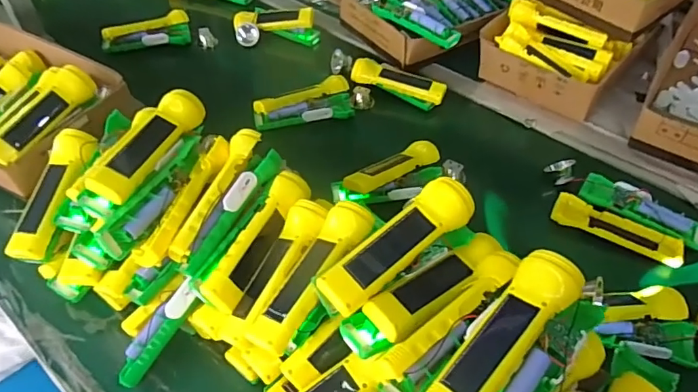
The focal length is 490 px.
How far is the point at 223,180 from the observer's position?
54.0 cm

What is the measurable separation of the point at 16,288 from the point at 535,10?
3.053 ft

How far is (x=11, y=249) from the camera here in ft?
1.826

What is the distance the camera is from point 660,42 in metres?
0.948

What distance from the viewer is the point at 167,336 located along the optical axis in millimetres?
514

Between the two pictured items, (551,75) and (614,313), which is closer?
(614,313)

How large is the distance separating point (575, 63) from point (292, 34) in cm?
55.0

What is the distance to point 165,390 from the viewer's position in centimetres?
51.9

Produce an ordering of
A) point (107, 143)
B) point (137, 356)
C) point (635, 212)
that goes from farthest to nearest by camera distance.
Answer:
point (635, 212), point (107, 143), point (137, 356)

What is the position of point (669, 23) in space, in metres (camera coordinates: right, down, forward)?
(0.598, -0.322, 0.934)

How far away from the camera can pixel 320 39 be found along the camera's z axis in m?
1.047

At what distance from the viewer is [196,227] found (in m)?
0.509

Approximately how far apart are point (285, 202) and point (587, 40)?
64.7cm

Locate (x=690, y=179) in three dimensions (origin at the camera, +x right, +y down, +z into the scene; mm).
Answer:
(516, -25, 748)

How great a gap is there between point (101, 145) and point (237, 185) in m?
0.205

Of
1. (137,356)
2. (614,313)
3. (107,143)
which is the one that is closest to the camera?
(137,356)

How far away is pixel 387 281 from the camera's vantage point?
1.429 feet

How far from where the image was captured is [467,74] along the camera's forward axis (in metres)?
0.943

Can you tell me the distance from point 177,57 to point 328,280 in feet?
2.746

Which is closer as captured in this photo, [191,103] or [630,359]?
[630,359]

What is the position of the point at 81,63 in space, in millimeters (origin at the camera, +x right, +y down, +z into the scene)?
(-427, -210, 796)

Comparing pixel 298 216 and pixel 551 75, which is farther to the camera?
pixel 551 75

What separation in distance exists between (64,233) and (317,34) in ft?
2.137
